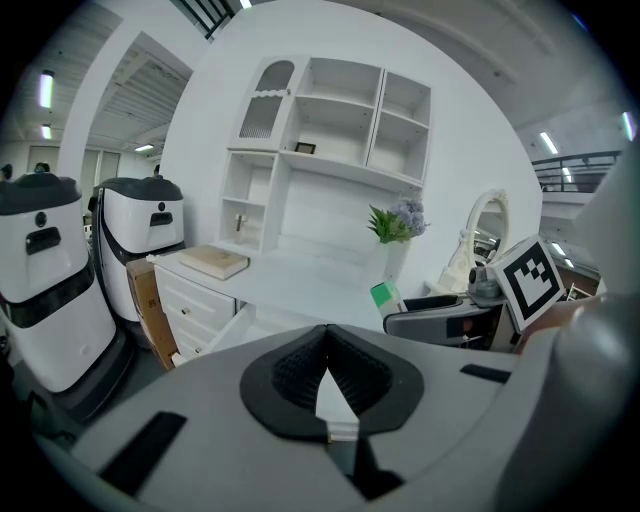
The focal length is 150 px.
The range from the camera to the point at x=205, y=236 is 100.9 centimetres.
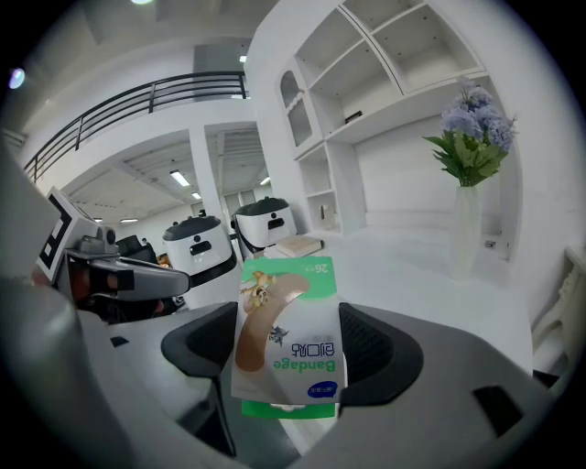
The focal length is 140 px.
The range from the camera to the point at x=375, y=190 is 70.8 centimetres.
